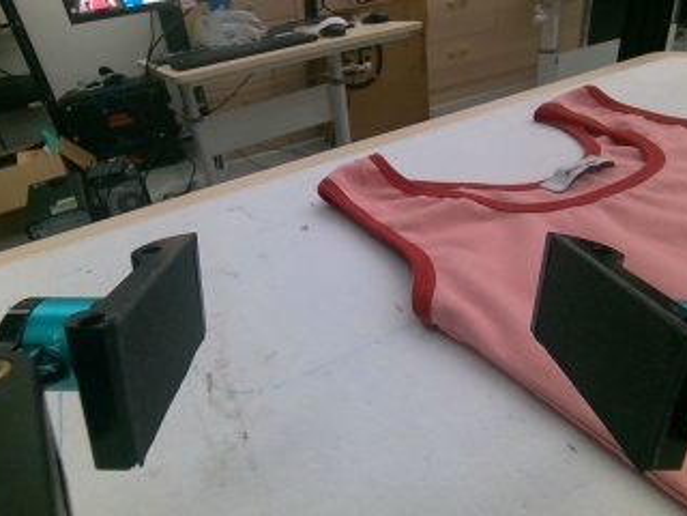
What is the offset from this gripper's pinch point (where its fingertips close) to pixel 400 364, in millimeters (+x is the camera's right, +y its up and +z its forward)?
(16, -34, 70)

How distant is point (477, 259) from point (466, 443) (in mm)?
111

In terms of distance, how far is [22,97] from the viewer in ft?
7.45

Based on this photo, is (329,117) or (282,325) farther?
(329,117)

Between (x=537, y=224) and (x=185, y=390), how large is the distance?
0.20 meters

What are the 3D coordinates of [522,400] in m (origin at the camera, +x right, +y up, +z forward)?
(0.062, -0.049, 0.162)

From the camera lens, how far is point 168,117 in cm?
236.2

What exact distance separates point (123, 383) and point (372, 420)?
111 millimetres

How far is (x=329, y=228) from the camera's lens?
0.937ft

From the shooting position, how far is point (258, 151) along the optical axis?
233.7cm

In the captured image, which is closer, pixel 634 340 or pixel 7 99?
pixel 634 340

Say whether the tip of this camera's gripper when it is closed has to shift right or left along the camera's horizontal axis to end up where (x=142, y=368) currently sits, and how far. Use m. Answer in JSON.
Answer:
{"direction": "left", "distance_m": 0.038}

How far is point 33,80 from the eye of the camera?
2260 mm

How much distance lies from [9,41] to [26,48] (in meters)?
0.26

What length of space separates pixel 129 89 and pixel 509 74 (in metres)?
2.00

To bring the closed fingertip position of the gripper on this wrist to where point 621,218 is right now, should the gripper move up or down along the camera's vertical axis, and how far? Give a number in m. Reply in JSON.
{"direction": "up", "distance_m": 0.029}

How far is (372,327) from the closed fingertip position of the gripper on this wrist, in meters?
0.09

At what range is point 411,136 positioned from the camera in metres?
0.42

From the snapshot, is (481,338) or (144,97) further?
(144,97)

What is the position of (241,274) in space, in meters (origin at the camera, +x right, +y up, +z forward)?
(-0.056, -0.009, 0.255)

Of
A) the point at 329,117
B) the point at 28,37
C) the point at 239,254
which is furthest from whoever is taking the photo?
the point at 28,37

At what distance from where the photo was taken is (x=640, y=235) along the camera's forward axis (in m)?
0.24

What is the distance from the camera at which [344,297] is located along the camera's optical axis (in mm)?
224

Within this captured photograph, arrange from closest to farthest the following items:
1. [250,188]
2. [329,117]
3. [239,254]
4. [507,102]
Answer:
[239,254]
[250,188]
[507,102]
[329,117]

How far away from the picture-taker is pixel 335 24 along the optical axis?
4.710 ft

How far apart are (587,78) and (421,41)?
1839 mm

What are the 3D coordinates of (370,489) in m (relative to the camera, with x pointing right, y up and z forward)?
(0.008, -0.070, 0.141)
